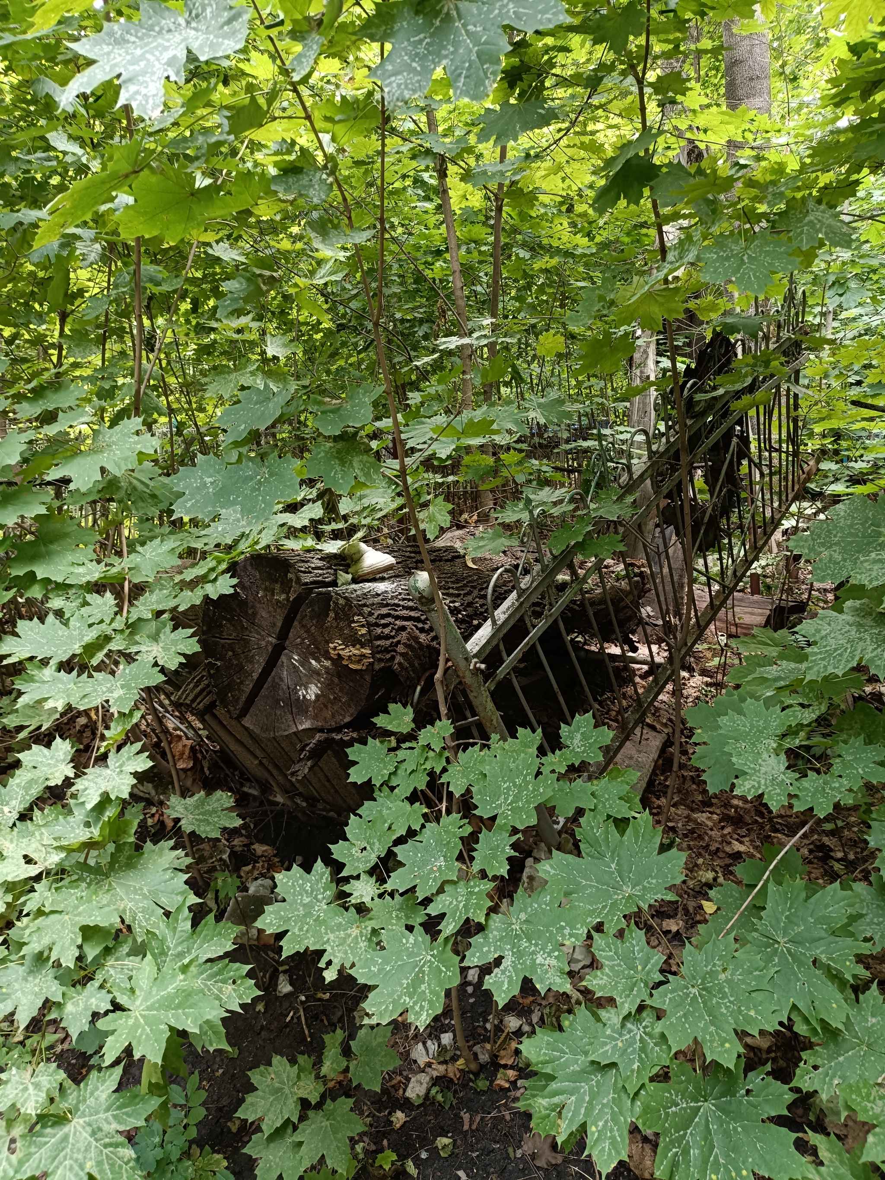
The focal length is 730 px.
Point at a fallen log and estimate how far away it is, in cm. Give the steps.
Pixel: (269, 627)
Edge pixels: (210, 679), (451, 546)
Apparent span = sqrt((451 - 210)^2 + (679 - 546)^2) = 275 px
Physical span: about 77.3 cm
Distance = focal length * physical span / apparent span = 730 * 77.3 / 275 = 205.2 cm
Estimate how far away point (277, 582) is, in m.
2.00
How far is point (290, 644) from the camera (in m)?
2.01
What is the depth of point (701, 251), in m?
1.25
